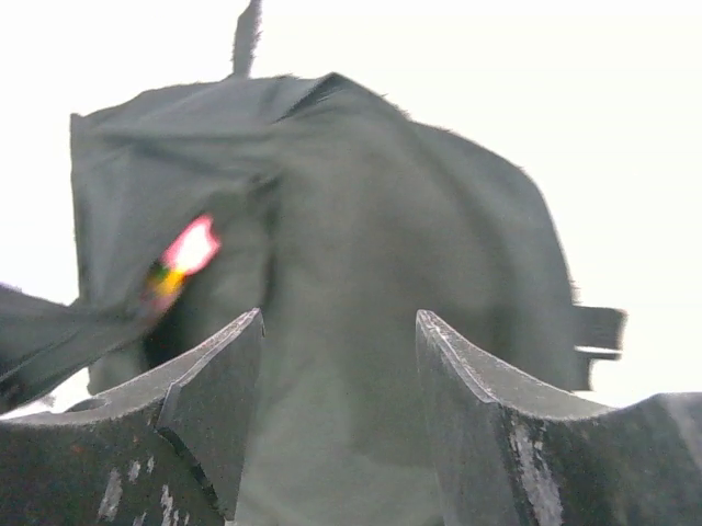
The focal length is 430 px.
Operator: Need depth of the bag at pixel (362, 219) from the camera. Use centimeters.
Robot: 26.5 cm
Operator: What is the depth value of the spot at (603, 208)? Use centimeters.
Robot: 25.9 cm
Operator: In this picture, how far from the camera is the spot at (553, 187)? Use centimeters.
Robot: 27.2 cm
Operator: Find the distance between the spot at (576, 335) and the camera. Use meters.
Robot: 0.267 m
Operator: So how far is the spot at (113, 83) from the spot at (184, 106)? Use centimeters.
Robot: 24.0 cm
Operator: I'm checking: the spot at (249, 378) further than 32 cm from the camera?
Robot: No
